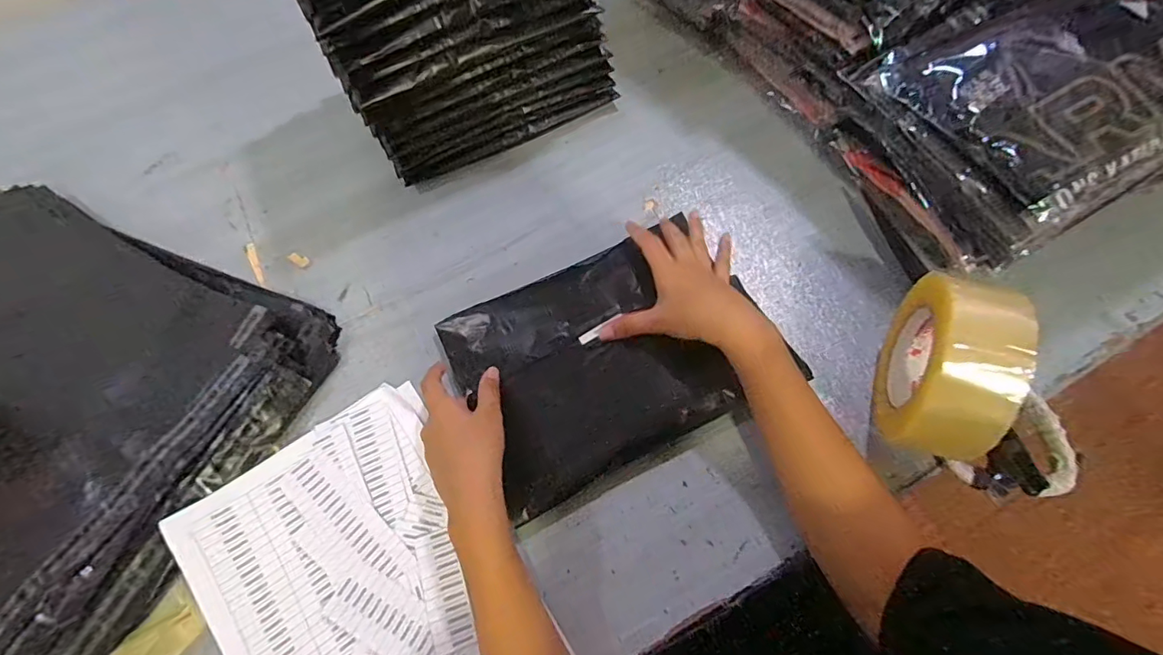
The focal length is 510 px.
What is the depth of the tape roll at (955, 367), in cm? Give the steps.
Edge pixels: (977, 279), (933, 455)
Physical span: about 13.8 cm
Span in the image = sqrt((977 - 933)^2 + (455 - 279)^2) = 181 px
Depth = focal length * physical span / span in the image = 510 * 13.8 / 181 = 38.9 cm
